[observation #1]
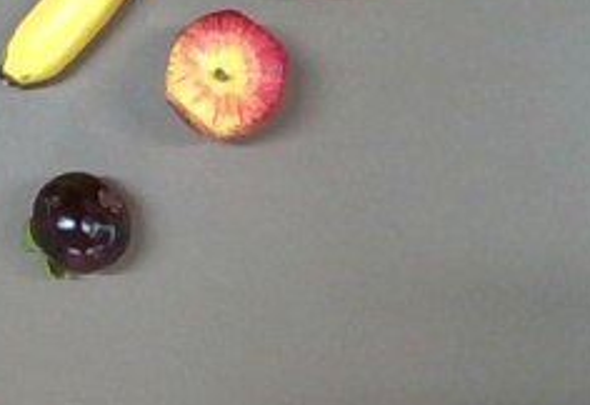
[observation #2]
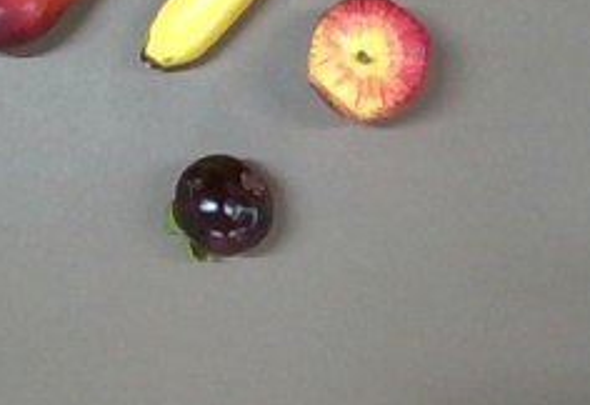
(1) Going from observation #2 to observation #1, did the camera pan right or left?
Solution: right
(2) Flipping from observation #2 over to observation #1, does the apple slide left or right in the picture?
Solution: left
